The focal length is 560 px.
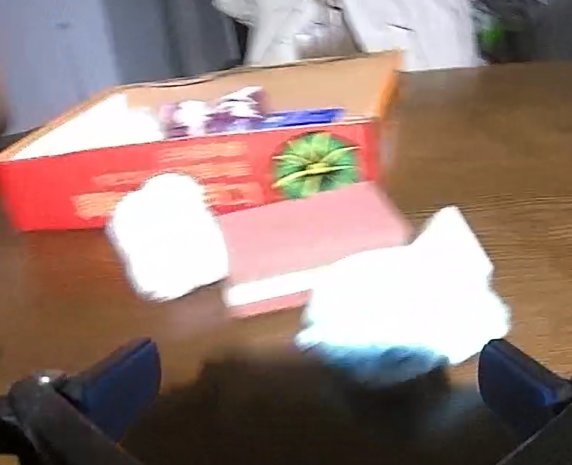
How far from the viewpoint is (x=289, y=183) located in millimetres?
378

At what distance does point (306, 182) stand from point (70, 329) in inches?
7.14

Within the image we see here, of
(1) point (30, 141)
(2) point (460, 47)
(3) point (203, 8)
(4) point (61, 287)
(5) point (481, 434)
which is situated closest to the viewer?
(5) point (481, 434)

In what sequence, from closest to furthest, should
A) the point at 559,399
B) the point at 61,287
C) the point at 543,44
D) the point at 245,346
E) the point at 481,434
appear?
the point at 559,399 < the point at 481,434 < the point at 245,346 < the point at 61,287 < the point at 543,44

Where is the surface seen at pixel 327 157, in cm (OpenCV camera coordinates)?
(2.7, -4.9, 36.1)

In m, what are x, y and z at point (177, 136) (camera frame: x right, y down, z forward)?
(-0.113, -0.098, 0.567)

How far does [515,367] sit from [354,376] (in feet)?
0.453

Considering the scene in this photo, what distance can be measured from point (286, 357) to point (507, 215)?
179 mm

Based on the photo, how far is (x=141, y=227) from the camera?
34.3cm

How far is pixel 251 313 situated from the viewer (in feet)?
0.998

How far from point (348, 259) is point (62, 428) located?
207 mm

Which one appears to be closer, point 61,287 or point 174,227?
point 174,227

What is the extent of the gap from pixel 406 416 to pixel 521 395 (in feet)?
0.403

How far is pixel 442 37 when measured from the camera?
1.131 meters

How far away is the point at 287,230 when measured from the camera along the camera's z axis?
32.1 centimetres

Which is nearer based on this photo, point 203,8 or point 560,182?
point 560,182

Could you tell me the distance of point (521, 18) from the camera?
1915 mm

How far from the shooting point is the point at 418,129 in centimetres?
52.4

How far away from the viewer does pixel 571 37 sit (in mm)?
1436

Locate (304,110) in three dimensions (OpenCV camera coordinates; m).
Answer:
(0.017, -0.118, 0.537)

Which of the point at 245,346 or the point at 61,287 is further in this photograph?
the point at 61,287

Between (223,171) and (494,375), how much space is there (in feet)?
0.948

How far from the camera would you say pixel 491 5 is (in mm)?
1942
